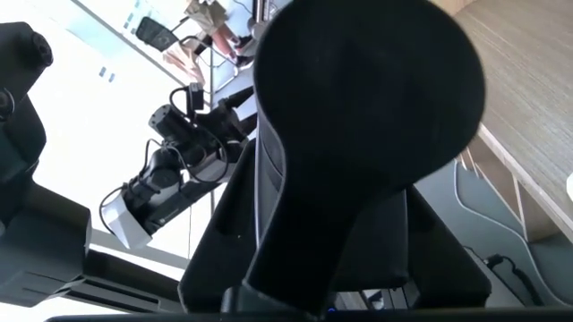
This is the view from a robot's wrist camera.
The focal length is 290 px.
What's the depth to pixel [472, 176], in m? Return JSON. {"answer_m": 1.191}
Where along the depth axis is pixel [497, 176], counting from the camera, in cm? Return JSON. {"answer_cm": 102.1}
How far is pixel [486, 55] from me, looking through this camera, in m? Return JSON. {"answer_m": 0.604}
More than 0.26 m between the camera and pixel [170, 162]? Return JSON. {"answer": true}
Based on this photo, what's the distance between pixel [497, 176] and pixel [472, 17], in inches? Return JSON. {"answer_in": 23.9}
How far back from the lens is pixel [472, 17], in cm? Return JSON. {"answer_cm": 67.6}
